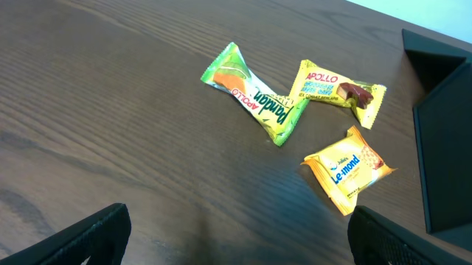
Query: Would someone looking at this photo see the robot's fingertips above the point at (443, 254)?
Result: yes
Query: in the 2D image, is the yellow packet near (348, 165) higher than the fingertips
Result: yes
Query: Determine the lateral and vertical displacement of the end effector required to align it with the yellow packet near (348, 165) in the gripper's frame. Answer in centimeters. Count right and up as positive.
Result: (10.1, -5.1)
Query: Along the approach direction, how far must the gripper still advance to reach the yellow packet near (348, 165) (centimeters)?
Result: 11.3
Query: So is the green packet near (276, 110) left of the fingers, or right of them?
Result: right
